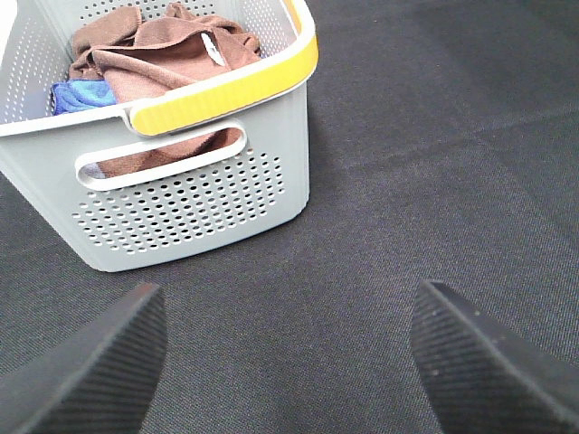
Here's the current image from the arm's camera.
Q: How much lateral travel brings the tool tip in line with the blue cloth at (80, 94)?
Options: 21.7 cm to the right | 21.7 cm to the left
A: 21.7 cm to the left
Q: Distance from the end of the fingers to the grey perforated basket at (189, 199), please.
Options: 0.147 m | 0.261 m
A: 0.261 m
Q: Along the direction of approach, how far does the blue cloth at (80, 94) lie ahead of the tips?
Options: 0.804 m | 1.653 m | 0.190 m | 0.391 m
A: 0.391 m
